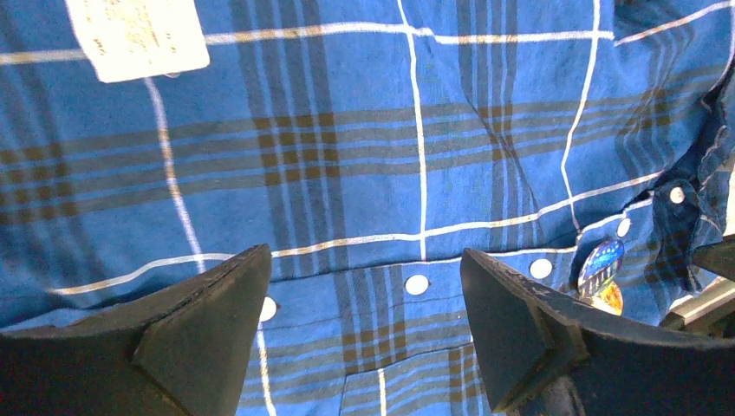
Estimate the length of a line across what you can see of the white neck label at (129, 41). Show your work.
Real span ~ 5.1 cm
Edge pixels: (78, 41), (204, 41)
Apparent span = 204 - 78 = 126 px
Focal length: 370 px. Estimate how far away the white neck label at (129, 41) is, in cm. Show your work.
Distance = focal length * real span / apparent span = 370 * 5.1 / 126 = 15.0 cm
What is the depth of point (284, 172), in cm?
18.3
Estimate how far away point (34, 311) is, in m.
0.174
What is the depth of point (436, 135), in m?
0.197
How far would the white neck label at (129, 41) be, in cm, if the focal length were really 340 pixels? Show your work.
Distance = focal length * real span / apparent span = 340 * 5.1 / 126 = 13.8 cm
